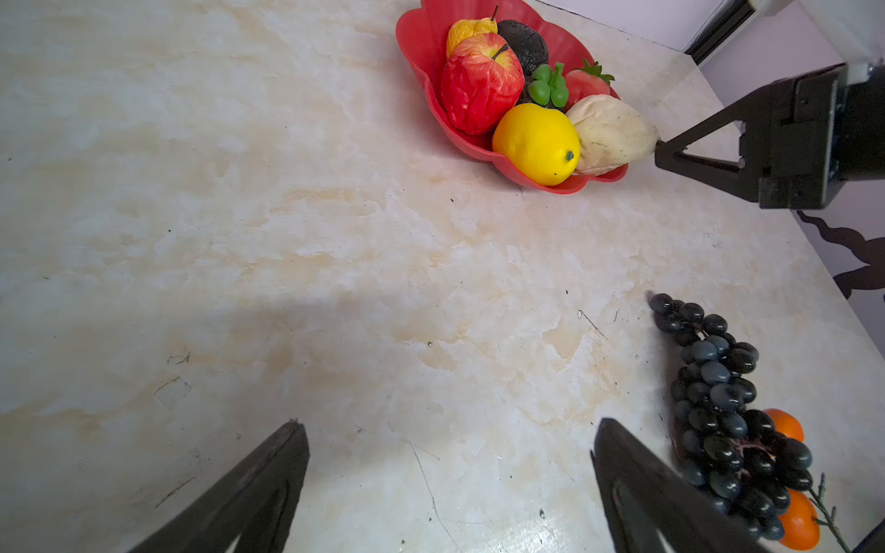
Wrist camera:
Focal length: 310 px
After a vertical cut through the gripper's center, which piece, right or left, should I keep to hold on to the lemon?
right

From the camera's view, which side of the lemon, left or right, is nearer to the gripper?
left

